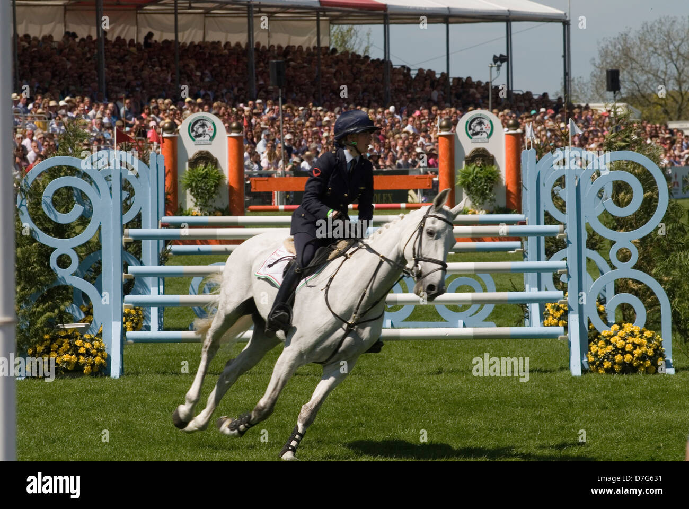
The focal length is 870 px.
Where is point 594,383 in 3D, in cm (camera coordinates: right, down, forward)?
(230, 119, 796)

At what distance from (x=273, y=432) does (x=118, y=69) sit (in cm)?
2597

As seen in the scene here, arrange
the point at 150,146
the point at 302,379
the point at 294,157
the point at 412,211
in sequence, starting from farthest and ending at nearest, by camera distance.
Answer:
the point at 294,157 > the point at 150,146 > the point at 302,379 > the point at 412,211

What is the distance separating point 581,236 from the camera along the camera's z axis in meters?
8.67

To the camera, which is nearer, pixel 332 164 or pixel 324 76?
pixel 332 164

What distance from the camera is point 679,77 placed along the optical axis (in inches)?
2130

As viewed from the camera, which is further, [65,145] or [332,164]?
[65,145]

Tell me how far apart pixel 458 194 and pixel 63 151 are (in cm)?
1135

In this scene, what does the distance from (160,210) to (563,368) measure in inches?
213

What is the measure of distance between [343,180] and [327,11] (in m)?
34.2

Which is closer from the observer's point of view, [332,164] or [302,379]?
[332,164]

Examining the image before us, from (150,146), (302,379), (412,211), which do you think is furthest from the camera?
(150,146)

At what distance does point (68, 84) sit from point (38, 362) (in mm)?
21468

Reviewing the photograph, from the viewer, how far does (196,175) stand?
734 inches

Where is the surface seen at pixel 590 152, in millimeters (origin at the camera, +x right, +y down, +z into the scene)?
(2459, -1021, 8664)

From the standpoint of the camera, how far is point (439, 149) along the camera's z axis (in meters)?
20.3

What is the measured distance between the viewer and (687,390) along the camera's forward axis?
7.65 metres

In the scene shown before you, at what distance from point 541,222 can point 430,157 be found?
54.9 feet

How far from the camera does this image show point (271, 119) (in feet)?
89.5

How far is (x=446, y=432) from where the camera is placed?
6473 millimetres

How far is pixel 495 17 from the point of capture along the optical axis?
37.8 m

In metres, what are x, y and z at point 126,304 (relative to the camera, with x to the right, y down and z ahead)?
(-2.18, 0.50, 8.66)

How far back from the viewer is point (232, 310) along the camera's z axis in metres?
6.43
